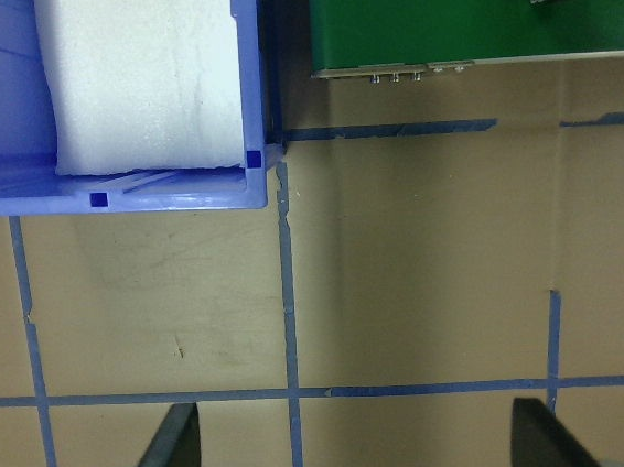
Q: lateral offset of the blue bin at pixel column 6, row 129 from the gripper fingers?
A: left by 229 millimetres
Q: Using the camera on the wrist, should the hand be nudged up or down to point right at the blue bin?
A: up
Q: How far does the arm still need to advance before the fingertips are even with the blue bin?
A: about 211 millimetres
